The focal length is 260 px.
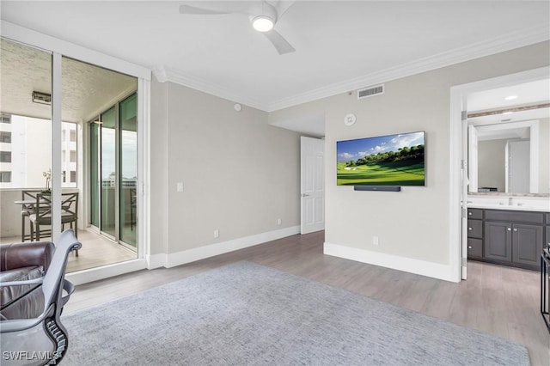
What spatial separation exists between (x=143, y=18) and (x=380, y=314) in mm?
3647

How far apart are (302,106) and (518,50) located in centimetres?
290

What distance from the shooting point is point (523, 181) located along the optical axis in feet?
13.6

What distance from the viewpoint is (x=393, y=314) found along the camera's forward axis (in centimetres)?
241

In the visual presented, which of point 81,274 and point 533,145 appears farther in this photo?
point 533,145

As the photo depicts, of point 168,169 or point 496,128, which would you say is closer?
point 168,169

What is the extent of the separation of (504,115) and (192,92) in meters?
5.09

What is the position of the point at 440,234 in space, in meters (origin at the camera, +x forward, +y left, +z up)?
(3.28, -2.12, -0.65)

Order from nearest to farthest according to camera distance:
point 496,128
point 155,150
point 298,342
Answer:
point 298,342, point 155,150, point 496,128

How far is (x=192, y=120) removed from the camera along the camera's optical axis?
158 inches

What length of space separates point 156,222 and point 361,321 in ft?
9.69

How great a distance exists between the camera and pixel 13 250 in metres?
2.06

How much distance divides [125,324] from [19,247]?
1058 mm

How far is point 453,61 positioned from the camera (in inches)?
125

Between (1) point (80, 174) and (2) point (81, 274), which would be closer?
(2) point (81, 274)

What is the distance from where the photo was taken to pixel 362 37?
283 centimetres

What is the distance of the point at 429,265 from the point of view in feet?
11.0

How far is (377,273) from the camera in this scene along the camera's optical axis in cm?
347

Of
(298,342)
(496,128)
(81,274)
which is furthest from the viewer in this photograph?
(496,128)

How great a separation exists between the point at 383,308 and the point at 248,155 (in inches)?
133

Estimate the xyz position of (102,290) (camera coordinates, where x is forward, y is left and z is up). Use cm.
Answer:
(293, 197, -123)

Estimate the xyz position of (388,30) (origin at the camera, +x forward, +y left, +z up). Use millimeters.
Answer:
(2695, -1189, 1604)

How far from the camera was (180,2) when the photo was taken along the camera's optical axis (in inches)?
89.5
